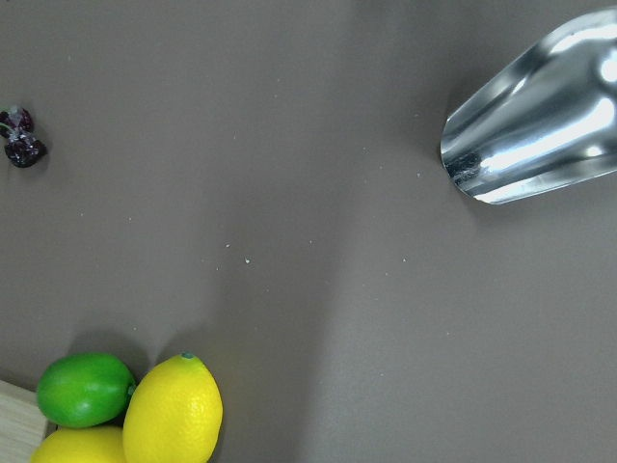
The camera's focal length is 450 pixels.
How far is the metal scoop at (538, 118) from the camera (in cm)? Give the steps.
Actual size ≈ 9.3 cm
Endpoints: (520, 54), (558, 188)
Apparent size = √((558 − 520)² + (188 − 54)²) = 139 px
Distance = focal length × actual size / apparent size = 450 × 9.3 / 139 = 30.1 cm
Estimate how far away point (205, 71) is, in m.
0.343
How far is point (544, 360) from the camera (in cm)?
31.8
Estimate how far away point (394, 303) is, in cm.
33.0
